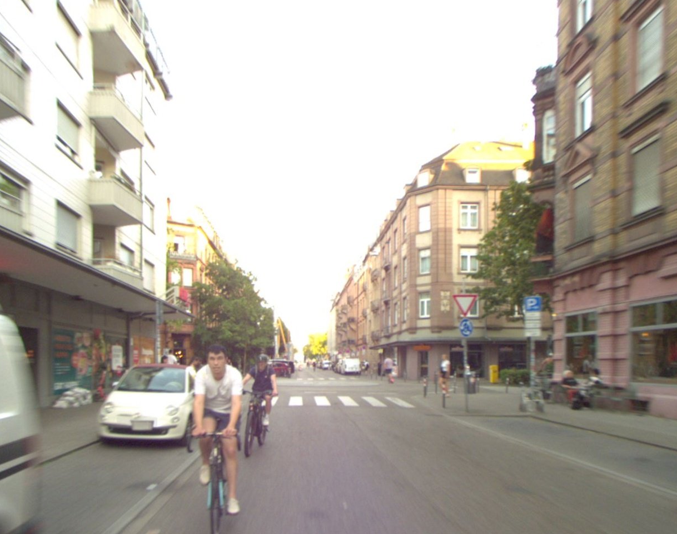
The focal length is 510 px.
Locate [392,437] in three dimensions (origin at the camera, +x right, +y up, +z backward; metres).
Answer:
(1.18, -3.78, -10.79)

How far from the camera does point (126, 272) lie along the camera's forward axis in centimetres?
1683

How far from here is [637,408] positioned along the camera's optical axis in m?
14.1

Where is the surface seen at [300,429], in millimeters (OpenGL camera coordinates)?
(-925, -3930, -11659)

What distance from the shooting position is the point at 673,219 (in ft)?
44.7

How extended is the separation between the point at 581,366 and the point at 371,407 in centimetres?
739

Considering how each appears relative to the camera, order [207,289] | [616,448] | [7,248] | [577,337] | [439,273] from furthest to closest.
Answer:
[207,289] → [439,273] → [577,337] → [616,448] → [7,248]

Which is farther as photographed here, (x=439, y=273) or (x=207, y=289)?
(x=207, y=289)

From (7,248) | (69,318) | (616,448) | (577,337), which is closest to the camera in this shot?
(7,248)

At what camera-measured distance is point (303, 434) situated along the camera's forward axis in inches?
432

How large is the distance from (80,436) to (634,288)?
48.4 feet

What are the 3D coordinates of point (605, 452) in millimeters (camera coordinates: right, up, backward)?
(4964, -3491, -9313)

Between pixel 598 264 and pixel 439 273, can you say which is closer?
pixel 598 264

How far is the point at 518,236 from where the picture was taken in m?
29.0

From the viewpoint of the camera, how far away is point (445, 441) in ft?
34.2

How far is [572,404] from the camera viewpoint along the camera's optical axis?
15.8 m

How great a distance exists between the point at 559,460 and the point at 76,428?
995 centimetres

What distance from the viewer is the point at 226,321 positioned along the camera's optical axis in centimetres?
4519

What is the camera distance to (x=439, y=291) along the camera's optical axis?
41030 mm

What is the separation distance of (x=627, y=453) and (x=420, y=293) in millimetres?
33181

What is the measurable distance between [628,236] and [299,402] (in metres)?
12.0

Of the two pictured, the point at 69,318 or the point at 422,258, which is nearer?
the point at 69,318

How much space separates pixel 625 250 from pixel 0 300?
54.5ft
